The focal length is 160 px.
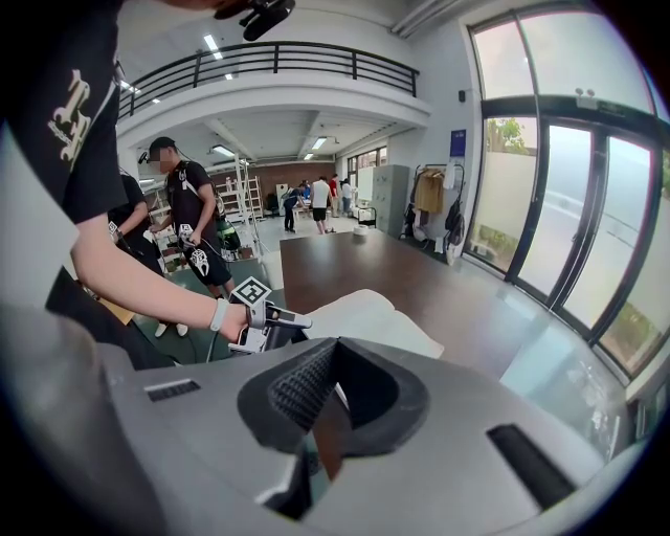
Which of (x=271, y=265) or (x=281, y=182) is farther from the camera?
(x=281, y=182)

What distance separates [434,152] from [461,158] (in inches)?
23.55

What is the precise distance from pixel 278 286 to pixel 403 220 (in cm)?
312.9

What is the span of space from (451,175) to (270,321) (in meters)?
2.871

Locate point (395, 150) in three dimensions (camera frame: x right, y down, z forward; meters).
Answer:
(1.422, -2.754, 3.309)

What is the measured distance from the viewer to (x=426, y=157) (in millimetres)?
2516

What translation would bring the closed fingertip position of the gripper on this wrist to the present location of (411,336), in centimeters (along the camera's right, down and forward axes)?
(19.4, 13.6, 24.8)

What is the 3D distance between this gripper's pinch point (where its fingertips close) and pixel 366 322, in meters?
0.336

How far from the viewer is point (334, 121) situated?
9.562 ft

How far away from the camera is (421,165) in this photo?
2.469 meters

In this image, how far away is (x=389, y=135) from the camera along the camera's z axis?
3295 mm

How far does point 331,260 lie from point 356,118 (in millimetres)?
3719

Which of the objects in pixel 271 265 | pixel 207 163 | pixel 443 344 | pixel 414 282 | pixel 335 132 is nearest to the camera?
pixel 443 344

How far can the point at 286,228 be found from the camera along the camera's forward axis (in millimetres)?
4699

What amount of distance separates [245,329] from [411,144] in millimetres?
4048

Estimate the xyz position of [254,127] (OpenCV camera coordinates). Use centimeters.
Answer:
(-187.2, -304.3, 268.5)

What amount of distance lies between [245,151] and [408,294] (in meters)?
5.859

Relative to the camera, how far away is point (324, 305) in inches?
20.68

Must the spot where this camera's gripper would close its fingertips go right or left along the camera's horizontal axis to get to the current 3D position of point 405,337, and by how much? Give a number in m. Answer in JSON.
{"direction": "right", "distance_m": 0.176}

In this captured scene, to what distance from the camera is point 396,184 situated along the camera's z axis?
313.6cm

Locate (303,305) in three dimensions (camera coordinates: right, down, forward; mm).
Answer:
(-118, 150, 523)

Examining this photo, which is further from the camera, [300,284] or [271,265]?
[271,265]

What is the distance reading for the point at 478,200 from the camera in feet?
6.574

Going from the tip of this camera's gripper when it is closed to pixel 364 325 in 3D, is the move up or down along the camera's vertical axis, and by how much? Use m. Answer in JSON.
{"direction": "down", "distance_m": 0.117}

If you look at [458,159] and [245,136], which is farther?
[245,136]

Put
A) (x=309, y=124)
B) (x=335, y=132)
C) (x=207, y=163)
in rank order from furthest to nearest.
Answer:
1. (x=207, y=163)
2. (x=335, y=132)
3. (x=309, y=124)

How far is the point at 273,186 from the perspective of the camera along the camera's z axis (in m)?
5.548
